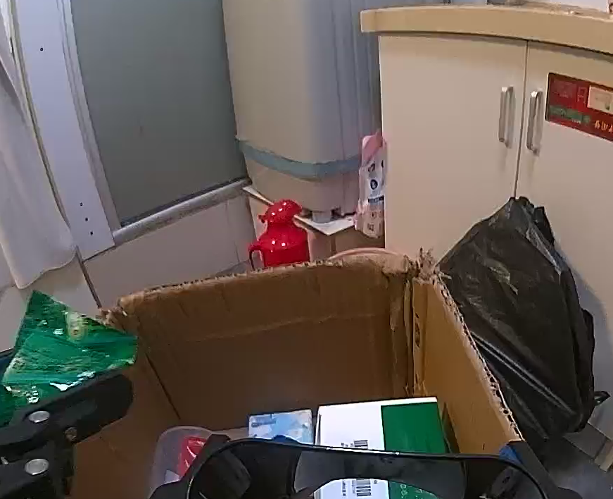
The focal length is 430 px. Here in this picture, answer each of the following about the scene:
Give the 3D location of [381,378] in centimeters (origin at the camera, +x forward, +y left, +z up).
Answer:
(32.8, -5.8, -10.1)

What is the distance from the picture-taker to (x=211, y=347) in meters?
0.31

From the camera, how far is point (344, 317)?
0.977 ft

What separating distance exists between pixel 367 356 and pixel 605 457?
69.7cm

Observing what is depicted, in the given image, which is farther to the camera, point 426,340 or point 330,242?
point 330,242

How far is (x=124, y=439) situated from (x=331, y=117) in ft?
2.77

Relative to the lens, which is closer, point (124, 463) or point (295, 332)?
point (124, 463)

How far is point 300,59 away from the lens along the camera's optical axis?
0.89 meters

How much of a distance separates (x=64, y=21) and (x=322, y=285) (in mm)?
1173

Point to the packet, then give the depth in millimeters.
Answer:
(66, 349), 160 millimeters

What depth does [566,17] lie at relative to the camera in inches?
18.21

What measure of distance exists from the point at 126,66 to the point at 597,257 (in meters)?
1.24

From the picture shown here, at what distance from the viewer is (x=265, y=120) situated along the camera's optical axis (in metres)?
1.12

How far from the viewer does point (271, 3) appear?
2.933ft

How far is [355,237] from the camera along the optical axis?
42.95 inches

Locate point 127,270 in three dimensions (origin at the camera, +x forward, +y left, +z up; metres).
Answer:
(1.320, 0.579, -0.049)

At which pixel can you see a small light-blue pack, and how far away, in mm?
[280,424], 319 mm

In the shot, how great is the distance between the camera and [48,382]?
0.14 metres

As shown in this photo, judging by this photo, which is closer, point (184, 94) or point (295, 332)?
point (295, 332)
